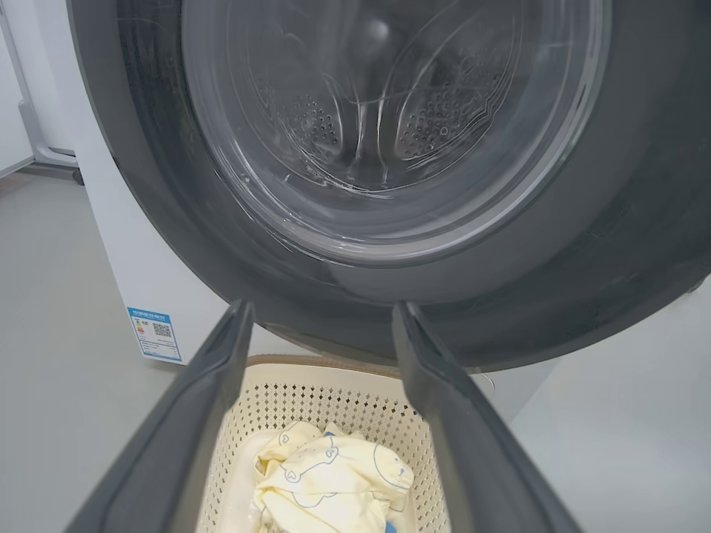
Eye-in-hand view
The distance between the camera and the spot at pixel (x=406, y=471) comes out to 39.9 centimetres.
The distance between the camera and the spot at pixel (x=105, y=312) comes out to 63.3 centimetres.
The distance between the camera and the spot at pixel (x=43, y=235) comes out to 76.5 centimetres.
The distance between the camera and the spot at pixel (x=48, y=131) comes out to 88.0 centimetres.
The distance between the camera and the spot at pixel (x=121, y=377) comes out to 54.0 centimetres.
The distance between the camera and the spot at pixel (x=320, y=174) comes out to 39.2 centimetres.
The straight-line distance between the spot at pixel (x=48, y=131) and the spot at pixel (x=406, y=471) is 115.3 centimetres.
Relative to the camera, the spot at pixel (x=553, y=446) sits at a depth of 57.2 centimetres.
